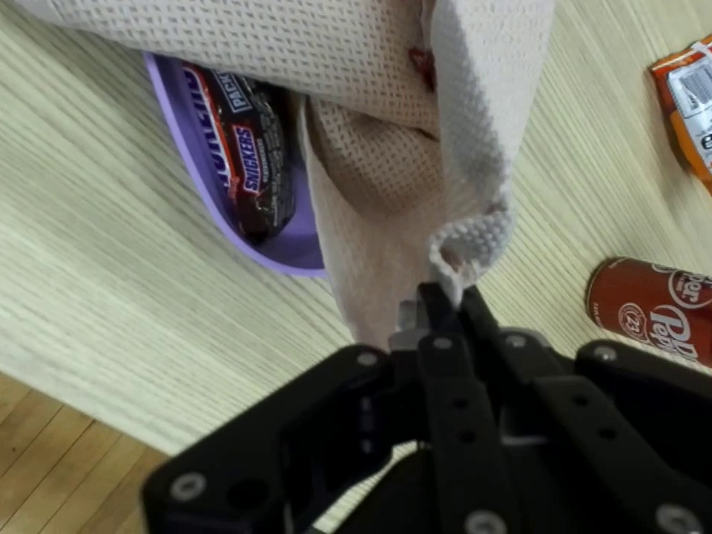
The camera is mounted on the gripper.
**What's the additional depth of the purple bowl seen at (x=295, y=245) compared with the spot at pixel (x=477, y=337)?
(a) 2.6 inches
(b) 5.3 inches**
b

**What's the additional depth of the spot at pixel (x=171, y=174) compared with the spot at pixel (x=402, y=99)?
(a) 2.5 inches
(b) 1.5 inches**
b

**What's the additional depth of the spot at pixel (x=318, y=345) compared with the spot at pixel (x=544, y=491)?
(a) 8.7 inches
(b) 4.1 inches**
a

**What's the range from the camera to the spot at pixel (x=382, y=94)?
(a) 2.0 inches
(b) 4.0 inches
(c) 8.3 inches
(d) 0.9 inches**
c

